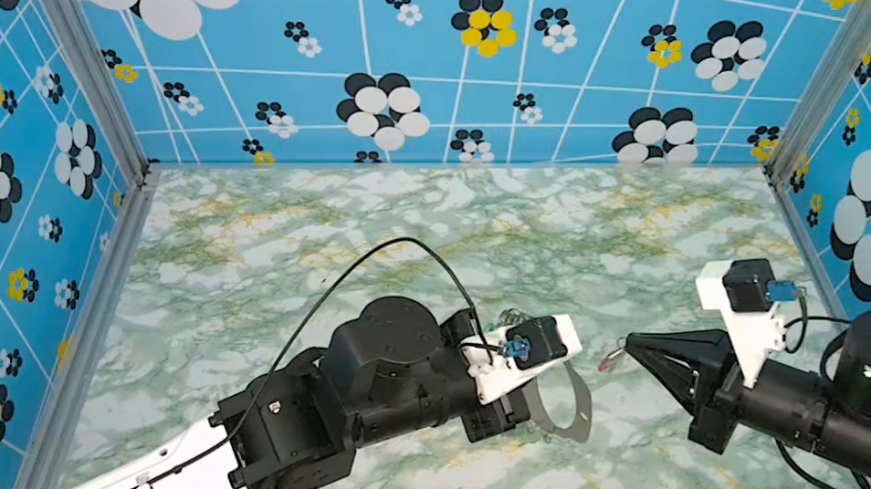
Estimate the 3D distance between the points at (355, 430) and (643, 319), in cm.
65.9
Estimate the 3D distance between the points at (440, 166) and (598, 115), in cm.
29.6
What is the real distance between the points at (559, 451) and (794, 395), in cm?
44.9
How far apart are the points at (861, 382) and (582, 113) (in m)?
0.80
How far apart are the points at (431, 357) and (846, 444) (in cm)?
30.3
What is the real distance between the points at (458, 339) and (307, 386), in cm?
13.3
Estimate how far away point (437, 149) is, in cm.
124.8
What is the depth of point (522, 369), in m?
0.48
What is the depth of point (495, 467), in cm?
89.4
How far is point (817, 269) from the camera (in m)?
1.14
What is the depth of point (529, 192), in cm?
118.8
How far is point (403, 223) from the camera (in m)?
1.15
